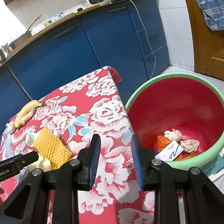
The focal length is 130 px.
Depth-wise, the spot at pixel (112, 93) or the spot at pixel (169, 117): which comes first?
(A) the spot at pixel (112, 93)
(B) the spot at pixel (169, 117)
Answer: (A) the spot at pixel (112, 93)
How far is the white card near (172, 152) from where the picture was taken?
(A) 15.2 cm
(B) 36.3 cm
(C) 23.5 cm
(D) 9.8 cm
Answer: (B) 36.3 cm
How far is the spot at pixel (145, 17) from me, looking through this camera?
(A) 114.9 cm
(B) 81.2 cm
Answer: (B) 81.2 cm
